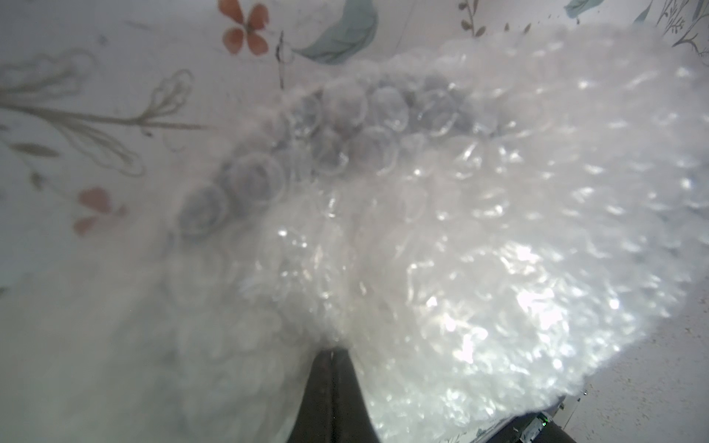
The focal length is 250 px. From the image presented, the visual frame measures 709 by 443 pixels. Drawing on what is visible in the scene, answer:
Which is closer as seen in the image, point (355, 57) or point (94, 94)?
point (94, 94)

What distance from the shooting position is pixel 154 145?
0.198ft

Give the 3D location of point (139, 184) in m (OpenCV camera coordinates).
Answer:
(-0.052, -0.008, 0.064)

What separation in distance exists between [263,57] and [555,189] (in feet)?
0.279

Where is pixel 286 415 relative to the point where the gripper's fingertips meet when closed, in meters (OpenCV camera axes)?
(-0.019, 0.013, -0.010)

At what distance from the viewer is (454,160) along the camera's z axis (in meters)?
0.069

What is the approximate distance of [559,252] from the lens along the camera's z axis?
68mm

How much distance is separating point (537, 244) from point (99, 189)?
11.4 centimetres

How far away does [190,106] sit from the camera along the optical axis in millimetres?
60

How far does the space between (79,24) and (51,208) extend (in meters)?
0.039

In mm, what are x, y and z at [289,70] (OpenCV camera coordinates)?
(-15, -38, 68)

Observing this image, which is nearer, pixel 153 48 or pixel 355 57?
pixel 153 48

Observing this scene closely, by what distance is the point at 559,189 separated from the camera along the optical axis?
0.067 meters

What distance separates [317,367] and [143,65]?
90 millimetres

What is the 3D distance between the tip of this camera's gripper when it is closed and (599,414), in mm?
727

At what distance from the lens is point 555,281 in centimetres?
7.0

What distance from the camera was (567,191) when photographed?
6.7 cm

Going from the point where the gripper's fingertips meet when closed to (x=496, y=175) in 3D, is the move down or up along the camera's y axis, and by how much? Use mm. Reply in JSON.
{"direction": "up", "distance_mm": 61}

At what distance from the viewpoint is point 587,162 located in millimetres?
68

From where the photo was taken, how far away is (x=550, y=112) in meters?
0.070

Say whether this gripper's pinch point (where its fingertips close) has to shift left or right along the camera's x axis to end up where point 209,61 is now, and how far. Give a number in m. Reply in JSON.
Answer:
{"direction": "left", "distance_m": 0.031}

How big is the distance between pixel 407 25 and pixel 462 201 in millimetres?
57

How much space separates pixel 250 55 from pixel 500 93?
71 millimetres

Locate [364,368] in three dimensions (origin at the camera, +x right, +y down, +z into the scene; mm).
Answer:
(8, 51, 90)
